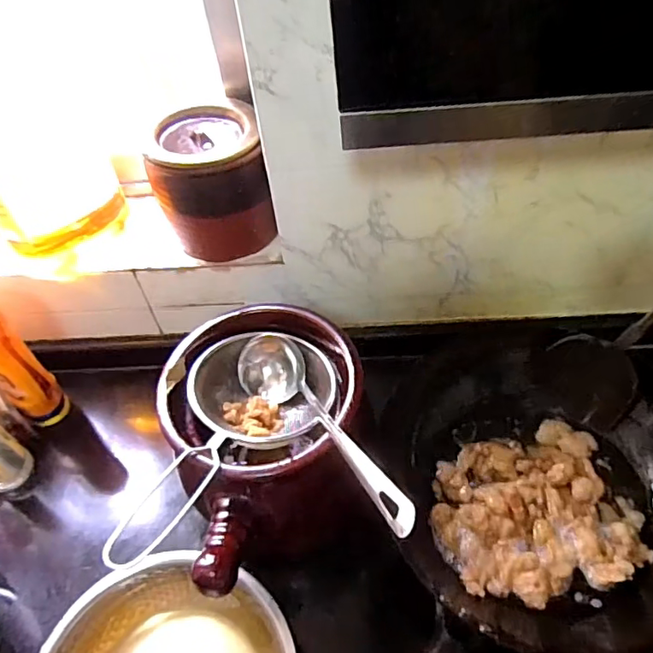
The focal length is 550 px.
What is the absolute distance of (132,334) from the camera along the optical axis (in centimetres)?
77.6

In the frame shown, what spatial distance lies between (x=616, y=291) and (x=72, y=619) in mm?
737

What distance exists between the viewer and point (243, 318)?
1.847 feet

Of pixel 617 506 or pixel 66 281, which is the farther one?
pixel 66 281

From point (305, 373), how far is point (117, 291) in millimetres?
299

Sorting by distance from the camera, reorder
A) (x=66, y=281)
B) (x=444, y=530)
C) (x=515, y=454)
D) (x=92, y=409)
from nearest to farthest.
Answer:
1. (x=444, y=530)
2. (x=515, y=454)
3. (x=66, y=281)
4. (x=92, y=409)

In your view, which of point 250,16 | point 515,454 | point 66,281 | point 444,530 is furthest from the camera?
point 66,281

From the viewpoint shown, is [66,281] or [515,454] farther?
[66,281]

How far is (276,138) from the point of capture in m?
0.538

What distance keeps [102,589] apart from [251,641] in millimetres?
157

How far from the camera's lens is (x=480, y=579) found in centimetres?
51.1

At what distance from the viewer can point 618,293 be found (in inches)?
28.71

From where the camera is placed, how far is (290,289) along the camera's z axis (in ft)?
2.333

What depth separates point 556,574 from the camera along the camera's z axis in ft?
1.693

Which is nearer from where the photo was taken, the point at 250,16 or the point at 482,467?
the point at 250,16

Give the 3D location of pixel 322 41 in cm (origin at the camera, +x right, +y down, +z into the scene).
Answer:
(-0.3, -24.7, 47.7)

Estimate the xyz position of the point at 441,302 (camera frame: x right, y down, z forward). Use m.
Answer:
(0.153, -0.032, 0.732)

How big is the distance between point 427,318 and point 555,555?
0.334 metres

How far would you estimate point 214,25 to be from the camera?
0.616 metres

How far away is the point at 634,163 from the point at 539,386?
0.256 m

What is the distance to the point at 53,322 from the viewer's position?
0.728m

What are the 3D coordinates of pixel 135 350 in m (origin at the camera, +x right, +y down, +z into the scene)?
(-0.277, 0.034, 0.799)

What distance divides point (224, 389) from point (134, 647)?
0.275 metres
